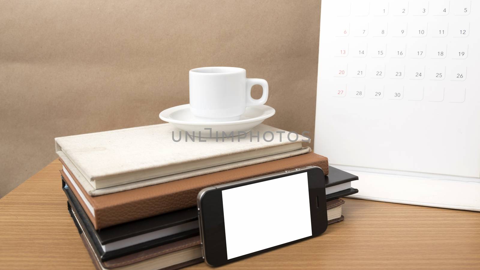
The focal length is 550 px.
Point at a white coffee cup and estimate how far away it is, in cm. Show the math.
Location: (223, 92)
Opposite edges: (190, 92), (268, 91)
Span in pixels = sqrt((268 - 190)**2 + (92 - 91)**2) = 78 px
Physical span ~ 8.0 cm
Depth = focal length * physical span / span in pixels = 550 * 8.0 / 78 = 56.4 cm
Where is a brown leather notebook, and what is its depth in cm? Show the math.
Location: (173, 191)
Opposite edges: (85, 210), (327, 158)
Span in pixels = sqrt((327 - 85)**2 + (210 - 158)**2) = 248 px
Physical span ~ 21.0 cm
Depth = focal length * physical span / span in pixels = 550 * 21.0 / 248 = 46.6 cm
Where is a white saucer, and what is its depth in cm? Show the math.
Location: (220, 127)
Opposite edges: (160, 118), (274, 113)
Span in pixels = sqrt((274 - 160)**2 + (118 - 113)**2) = 114 px
Physical span ~ 11.8 cm
Depth = focal length * physical span / span in pixels = 550 * 11.8 / 114 = 56.9 cm
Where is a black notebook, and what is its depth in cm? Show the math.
Location: (167, 221)
Opposite edges: (88, 238), (357, 178)
Span in pixels = sqrt((357 - 88)**2 + (238 - 178)**2) = 276 px
Physical span ~ 22.8 cm
Depth = focal length * physical span / span in pixels = 550 * 22.8 / 276 = 45.4 cm
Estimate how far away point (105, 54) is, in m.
0.749
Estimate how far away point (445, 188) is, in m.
0.579
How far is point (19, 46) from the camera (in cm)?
73.1
